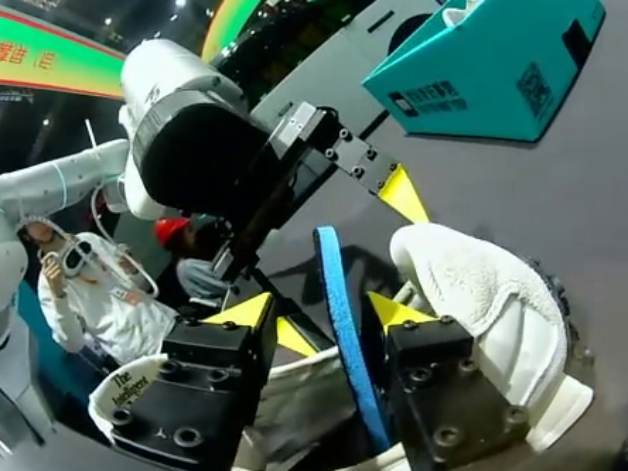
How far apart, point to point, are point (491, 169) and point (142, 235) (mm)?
Around 2788 millimetres.
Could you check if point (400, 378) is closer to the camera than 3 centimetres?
No.
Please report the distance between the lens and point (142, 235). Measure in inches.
Around 95.9 inches.
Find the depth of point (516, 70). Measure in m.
Around 0.199 metres.
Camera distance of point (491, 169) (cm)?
Around 27.3 centimetres.
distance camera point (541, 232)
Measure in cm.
Around 17.6 centimetres.
